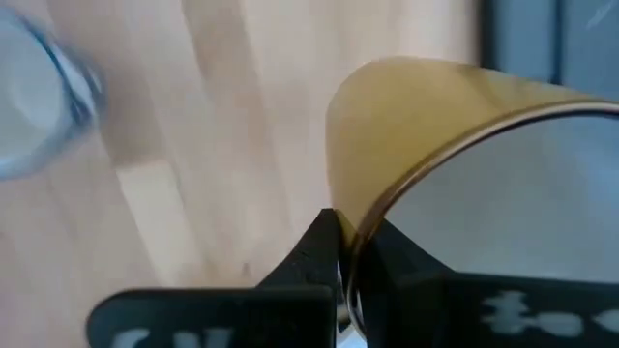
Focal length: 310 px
**Figure out whether the spot at <155, 153> or the spot at <392, 285> is nearer the camera. Use a full sentence.**
Looking at the spot at <392, 285> and the spot at <155, 153>, what sits nearer the lens is the spot at <392, 285>.

**How far into the scene is the spot at <236, 231>, counting from the camera in millimetres? Use a full sentence.**
The spot at <236, 231> has a depth from the camera of 311 millimeters.

**How far away from the viewer does the spot at <322, 61> sit in millimetres? Use a full sentence.**
The distance between the lens and the spot at <322, 61> is 294 millimeters.

**the depth at the spot at <465, 128> in millimetres? Use a full sentence.**
From the look of it, the spot at <465, 128> is 73 millimeters from the camera.

**Is the spot at <76, 60> less than 100 millimeters from the camera?**
Nope.

**Range to the spot at <273, 79> in millimetres? Use a full sentence.**
The z-distance from the camera to the spot at <273, 79> is 286 millimeters.

**Please compute the straight-line distance between the spot at <236, 231> and the spot at <392, 285>. [millimetres] Use a full sentence.**
The segment joining the spot at <236, 231> and the spot at <392, 285> has a length of 267 millimeters.

